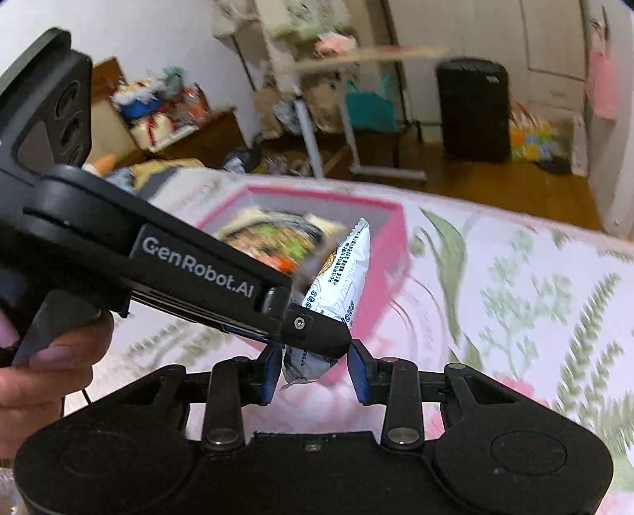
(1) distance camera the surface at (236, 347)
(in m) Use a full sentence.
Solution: The depth of the surface at (236, 347) is 0.398 m.
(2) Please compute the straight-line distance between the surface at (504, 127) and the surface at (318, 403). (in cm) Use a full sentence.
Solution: The surface at (318, 403) lies at a distance from the surface at (504, 127) of about 154.0 cm.
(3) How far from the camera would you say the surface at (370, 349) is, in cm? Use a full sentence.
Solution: Relative to the camera, the surface at (370, 349) sits at a depth of 34.4 cm.
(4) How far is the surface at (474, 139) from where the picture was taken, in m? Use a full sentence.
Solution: The z-distance from the camera to the surface at (474, 139) is 1.343 m.
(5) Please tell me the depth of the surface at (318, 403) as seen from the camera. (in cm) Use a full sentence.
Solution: The z-distance from the camera to the surface at (318, 403) is 30.9 cm.
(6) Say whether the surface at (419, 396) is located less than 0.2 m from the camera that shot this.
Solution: Yes.
